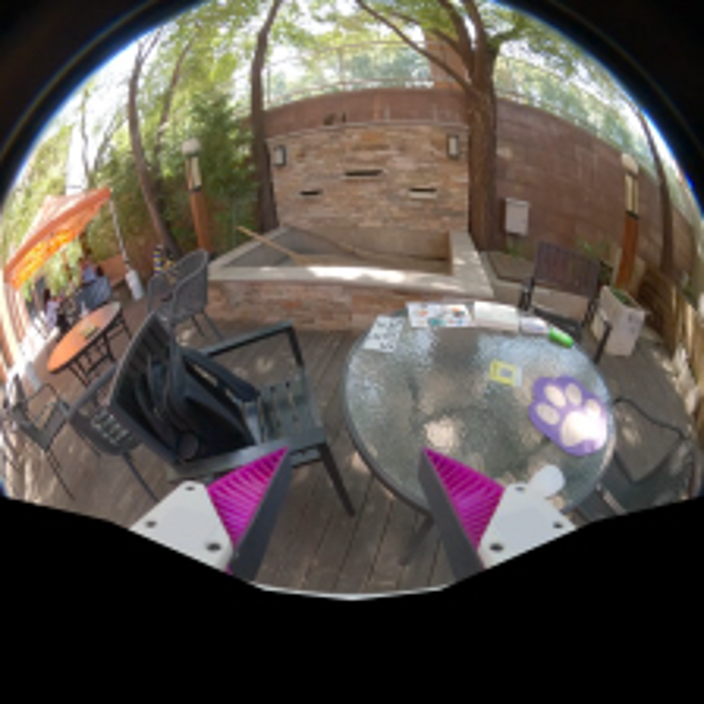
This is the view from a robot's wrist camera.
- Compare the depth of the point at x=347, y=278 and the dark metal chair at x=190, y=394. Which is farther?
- the point at x=347, y=278
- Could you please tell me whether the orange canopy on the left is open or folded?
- It is open.
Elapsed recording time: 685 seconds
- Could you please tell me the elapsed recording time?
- 685 seconds
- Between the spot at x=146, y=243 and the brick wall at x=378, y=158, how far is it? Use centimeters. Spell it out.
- four hundred eleven centimetres
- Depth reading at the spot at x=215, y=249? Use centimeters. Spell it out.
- three hundred twenty-nine centimetres
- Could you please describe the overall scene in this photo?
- This is an outdoor patio with wooden decking, dark chairs and tables, seen through a wide fisheye lens. A stone structure with a low basin stands against a wall at the back, surrounded by trees. Two gripper fingers with magenta inner surfaces are visible at the bottom.
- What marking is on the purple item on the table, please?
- It has a pale paw print on it.
